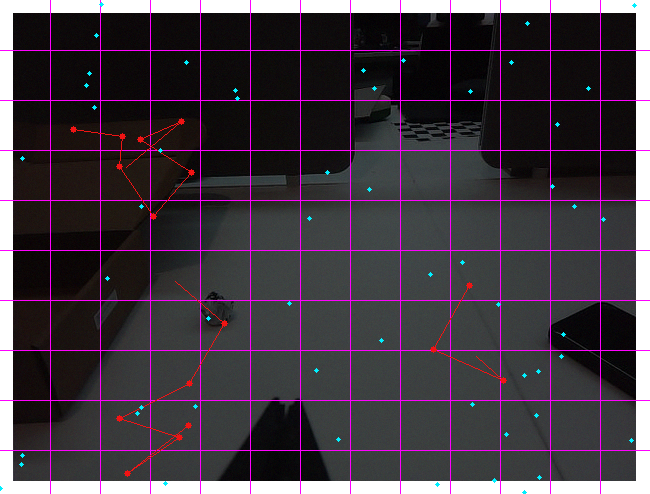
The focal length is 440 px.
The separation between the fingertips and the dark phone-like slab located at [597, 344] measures 329 millimeters.
